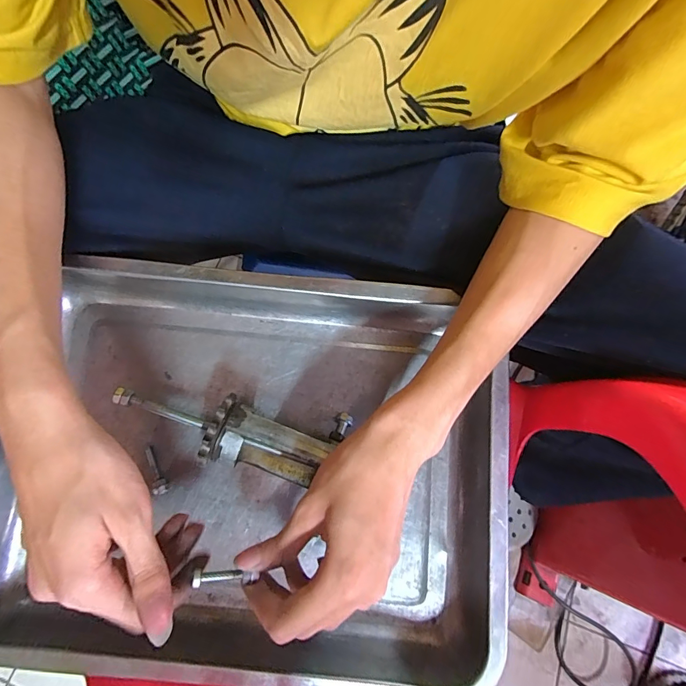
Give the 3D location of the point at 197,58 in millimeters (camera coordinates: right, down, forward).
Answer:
(-115, -223, 297)

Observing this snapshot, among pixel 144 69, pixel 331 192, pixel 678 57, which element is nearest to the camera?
pixel 678 57

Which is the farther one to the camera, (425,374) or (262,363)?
(262,363)

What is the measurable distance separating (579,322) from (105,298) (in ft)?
1.401

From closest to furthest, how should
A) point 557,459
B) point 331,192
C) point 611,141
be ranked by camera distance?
point 611,141 < point 331,192 < point 557,459

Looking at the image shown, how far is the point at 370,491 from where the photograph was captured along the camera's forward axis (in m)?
0.232

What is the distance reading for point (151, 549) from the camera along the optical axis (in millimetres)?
209

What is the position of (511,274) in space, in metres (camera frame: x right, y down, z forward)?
(0.110, -0.045, 0.269)

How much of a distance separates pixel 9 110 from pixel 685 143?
40.4 centimetres

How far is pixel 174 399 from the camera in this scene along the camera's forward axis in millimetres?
328

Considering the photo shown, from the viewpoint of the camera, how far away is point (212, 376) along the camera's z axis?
0.336 m

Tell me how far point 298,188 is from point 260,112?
8.2 cm

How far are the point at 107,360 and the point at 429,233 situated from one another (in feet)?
0.997

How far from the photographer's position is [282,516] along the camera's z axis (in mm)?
322

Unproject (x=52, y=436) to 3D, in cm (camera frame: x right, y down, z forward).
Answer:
(-15.2, 4.9, 19.4)

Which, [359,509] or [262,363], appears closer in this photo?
[359,509]

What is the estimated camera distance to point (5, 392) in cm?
19.3

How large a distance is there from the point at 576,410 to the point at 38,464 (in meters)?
0.336

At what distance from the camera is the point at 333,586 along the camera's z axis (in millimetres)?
210

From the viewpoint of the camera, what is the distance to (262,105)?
355 mm

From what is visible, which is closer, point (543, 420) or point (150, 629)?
point (150, 629)

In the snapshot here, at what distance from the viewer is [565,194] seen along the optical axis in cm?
26.9

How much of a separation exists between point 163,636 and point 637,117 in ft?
1.205
